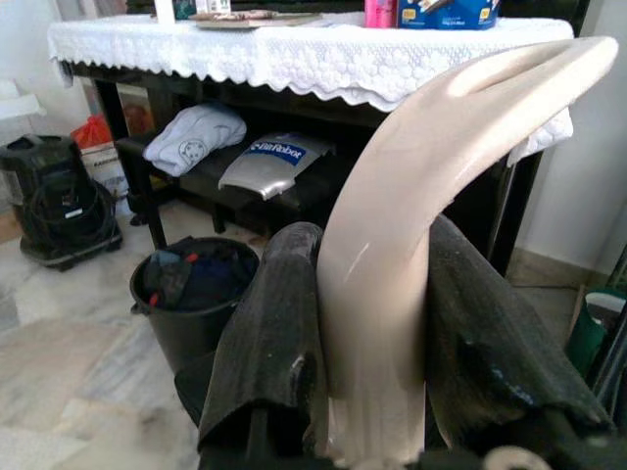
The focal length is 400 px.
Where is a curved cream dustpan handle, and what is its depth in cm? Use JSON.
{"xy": [464, 119], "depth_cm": 6.0}
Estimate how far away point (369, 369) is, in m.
0.069
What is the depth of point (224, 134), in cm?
96.0
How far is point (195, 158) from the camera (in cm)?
91.2
